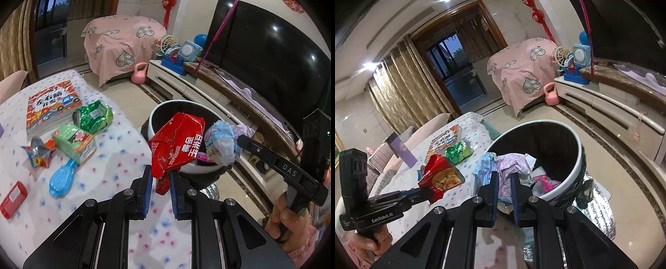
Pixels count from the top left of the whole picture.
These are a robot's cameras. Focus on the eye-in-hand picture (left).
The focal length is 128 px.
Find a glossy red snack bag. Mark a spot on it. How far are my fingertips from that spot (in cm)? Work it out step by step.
Where the fingertips would meet: at (159, 169), depth ~ 13.1 cm
Glossy red snack bag: at (176, 143), depth ~ 11.2 cm
Ahead = object depth - fingertip depth = 11.2 - 13.1 = -1.9 cm
Right of the fingertips ~ 1.5 cm
Down from the fingertips ~ -2.9 cm
Distance = sqrt(ahead**2 + right**2 + down**2) = sqrt((-1.9)**2 + 1.5**2 + (-2.9)**2) = 3.8 cm
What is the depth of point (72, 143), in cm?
17.6
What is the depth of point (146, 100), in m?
1.21
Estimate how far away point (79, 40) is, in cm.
194.3
